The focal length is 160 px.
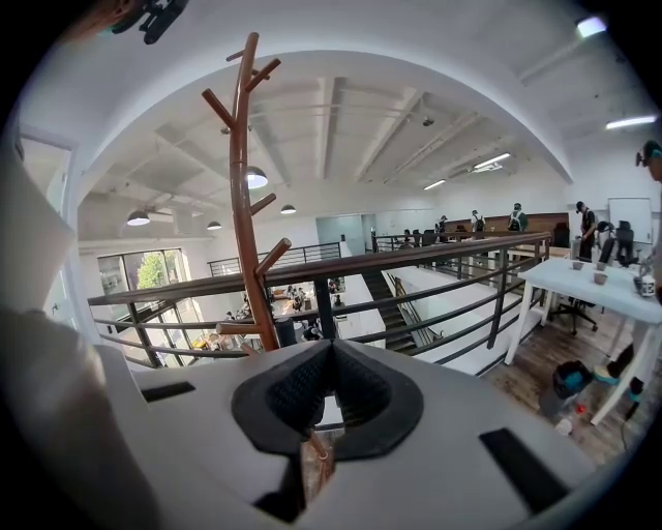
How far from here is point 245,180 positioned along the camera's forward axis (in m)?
0.217

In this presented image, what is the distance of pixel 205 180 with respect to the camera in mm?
3576

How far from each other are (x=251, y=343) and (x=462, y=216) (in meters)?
9.526

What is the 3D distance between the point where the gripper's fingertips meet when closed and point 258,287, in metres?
0.162

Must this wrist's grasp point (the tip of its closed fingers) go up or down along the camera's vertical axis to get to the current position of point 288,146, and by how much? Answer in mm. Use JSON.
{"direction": "up", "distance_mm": 3271}

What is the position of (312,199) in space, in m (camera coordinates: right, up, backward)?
(-0.783, 2.632, -6.066)

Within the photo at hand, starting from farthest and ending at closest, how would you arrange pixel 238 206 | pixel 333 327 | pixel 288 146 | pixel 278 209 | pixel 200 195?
pixel 278 209 > pixel 200 195 > pixel 288 146 > pixel 333 327 > pixel 238 206

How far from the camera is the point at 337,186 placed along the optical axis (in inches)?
237.80

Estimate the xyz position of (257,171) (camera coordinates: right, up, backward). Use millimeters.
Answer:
(-1144, 1414, -2054)

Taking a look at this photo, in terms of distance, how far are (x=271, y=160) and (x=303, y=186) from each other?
6.892 ft

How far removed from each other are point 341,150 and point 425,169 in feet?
11.721

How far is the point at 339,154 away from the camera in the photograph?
14.626ft

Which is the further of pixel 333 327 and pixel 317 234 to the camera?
pixel 317 234

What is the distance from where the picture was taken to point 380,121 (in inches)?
115.58

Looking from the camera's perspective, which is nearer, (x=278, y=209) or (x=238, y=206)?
(x=238, y=206)

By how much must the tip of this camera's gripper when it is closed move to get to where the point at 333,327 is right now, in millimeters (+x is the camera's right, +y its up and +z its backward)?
(13, -242, -592)

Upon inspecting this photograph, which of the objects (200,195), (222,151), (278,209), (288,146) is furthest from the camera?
(278,209)

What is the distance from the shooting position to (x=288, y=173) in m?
5.083

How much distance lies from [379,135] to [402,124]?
779 mm

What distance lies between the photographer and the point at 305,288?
625.6cm

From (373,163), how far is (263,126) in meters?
3.813

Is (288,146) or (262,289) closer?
(262,289)

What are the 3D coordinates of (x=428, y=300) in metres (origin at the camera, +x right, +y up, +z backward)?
(2.745, -1.041, -4.000)

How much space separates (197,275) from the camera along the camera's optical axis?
5.418 m

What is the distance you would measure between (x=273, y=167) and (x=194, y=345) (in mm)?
7387

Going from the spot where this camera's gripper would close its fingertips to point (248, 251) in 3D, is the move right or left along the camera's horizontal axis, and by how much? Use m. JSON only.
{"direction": "left", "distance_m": 0.120}

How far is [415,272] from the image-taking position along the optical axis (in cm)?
441.7
